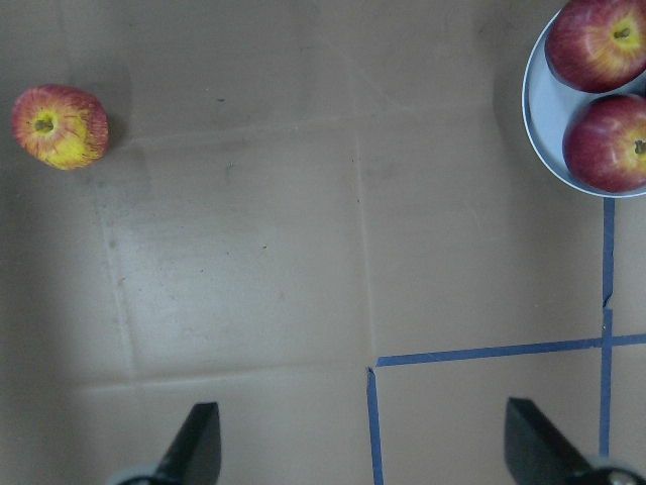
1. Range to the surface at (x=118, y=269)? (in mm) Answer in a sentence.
The camera is 460 millimeters from the surface at (x=118, y=269).
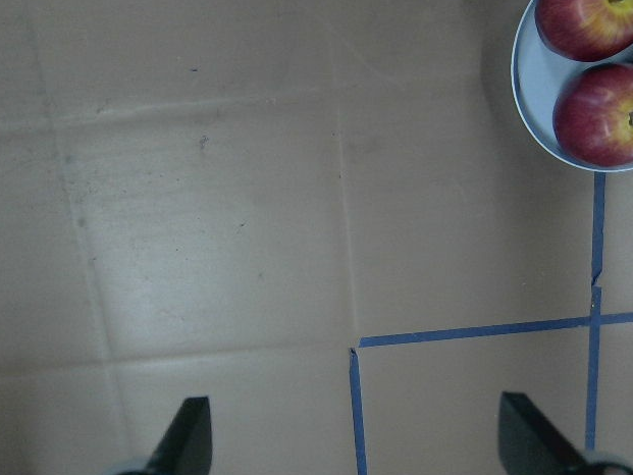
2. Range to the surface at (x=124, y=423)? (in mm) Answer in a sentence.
The camera is 486 millimeters from the surface at (x=124, y=423).
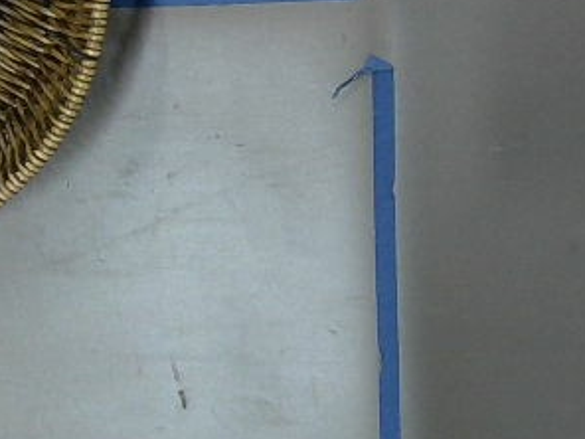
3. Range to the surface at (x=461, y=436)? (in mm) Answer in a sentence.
The camera is 448 millimeters from the surface at (x=461, y=436).
